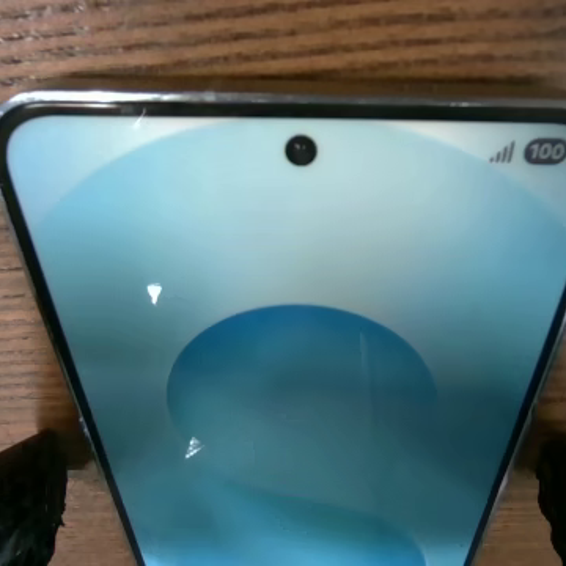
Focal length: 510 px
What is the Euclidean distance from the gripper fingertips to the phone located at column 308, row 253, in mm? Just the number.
48
